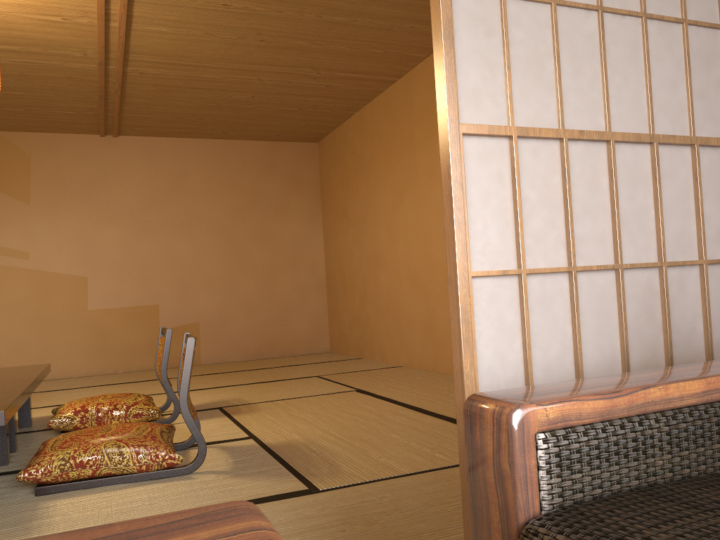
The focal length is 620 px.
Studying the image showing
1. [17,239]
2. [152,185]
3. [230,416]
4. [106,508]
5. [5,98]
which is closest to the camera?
[106,508]

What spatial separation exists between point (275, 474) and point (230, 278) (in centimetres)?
477

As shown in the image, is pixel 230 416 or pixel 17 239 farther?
pixel 17 239

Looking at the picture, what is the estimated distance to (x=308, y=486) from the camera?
224 centimetres

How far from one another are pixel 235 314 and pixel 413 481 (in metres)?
5.04

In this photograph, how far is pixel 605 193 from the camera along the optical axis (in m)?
3.00

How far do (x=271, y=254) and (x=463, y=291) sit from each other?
607 cm

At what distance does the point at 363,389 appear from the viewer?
4.42m

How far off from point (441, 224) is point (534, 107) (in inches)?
75.4

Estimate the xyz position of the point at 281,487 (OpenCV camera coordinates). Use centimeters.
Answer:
(-28, 74, 224)

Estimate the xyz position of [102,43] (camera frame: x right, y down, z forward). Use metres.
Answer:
(-1.75, -1.62, 4.24)

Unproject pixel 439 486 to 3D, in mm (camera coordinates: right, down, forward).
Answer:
(271, 700, 2136)

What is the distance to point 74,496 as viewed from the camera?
2290mm

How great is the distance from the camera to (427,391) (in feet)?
13.5

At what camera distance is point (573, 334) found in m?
1.36

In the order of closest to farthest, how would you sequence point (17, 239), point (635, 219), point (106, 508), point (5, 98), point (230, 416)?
point (106, 508) → point (635, 219) → point (230, 416) → point (5, 98) → point (17, 239)

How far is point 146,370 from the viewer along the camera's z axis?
6609 mm

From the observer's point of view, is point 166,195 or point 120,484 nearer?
point 120,484

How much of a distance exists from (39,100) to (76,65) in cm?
98

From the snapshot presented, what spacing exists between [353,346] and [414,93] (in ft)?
9.13

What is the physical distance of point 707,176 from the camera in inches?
133

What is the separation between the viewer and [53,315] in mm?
6294

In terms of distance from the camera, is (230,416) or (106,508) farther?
(230,416)
